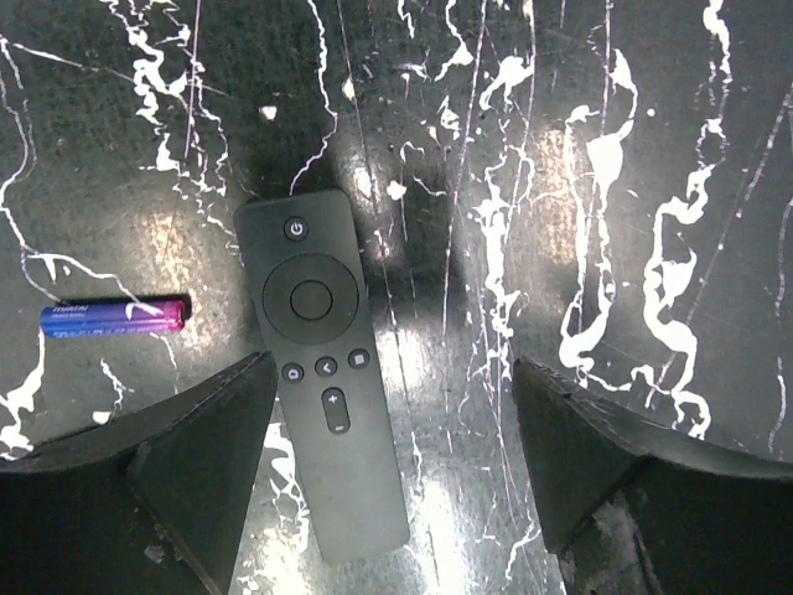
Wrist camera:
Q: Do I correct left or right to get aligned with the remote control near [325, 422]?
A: left
